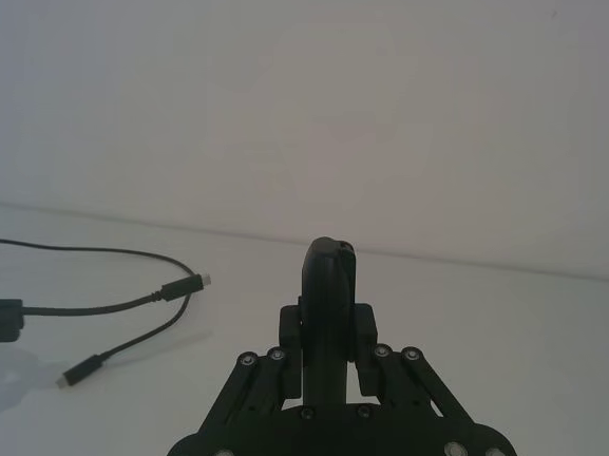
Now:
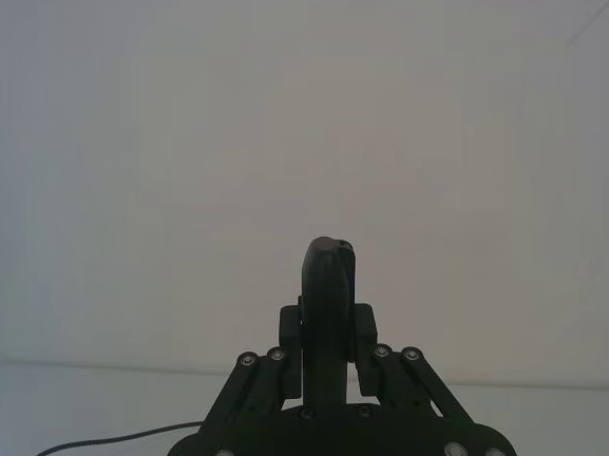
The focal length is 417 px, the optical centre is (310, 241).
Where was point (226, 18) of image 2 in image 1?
out of view
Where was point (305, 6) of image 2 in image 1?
out of view
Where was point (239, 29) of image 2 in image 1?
out of view
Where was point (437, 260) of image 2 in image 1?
[353, 133]
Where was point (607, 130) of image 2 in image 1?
[512, 29]
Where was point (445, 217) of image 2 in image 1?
[365, 93]
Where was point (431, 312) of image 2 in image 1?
[341, 182]
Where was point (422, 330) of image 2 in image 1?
[332, 198]
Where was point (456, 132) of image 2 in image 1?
[385, 9]
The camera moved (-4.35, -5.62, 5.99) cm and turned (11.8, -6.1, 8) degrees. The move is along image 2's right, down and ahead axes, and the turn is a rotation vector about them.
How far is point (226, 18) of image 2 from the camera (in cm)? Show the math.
Match in image 1: out of view, so can't triangulate
Depth by eye ~ 42.0 cm
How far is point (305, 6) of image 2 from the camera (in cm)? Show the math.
Match in image 1: out of view, so can't triangulate
Depth by eye ~ 39.7 cm
